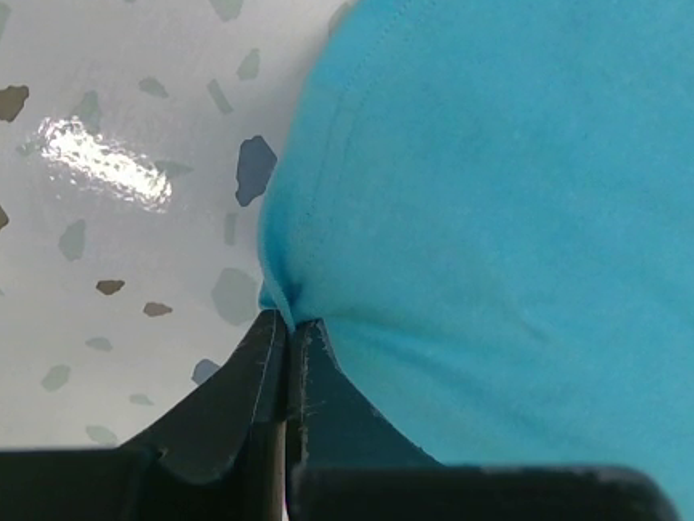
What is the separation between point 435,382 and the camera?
0.214m

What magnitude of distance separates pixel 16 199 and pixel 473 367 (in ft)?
0.511

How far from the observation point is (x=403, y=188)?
19.1cm

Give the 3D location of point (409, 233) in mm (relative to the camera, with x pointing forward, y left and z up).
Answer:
(195, -19, 9)

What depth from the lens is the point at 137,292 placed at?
0.655 ft

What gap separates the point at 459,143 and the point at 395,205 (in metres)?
0.027

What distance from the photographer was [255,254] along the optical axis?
0.651 ft

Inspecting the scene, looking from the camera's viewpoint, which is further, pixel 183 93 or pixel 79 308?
pixel 79 308

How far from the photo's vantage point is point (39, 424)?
0.213 m

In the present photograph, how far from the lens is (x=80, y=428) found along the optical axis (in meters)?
0.215

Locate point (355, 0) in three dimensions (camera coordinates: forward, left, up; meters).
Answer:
(0.175, -0.002, 0.075)

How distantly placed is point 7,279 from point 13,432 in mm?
56

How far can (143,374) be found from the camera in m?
0.210

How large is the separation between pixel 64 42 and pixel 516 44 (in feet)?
0.428

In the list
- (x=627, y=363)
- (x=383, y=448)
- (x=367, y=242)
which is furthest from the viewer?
(x=627, y=363)

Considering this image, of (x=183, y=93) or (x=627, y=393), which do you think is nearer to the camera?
(x=183, y=93)

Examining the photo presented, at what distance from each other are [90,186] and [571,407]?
6.97 inches

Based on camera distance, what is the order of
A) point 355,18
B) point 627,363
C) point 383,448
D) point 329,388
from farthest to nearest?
point 627,363
point 355,18
point 329,388
point 383,448

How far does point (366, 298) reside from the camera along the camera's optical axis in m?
0.201

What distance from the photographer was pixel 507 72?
18.2 centimetres

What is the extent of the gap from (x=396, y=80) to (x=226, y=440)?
130 mm

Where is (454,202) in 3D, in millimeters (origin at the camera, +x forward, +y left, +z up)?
(193, -33, 18)
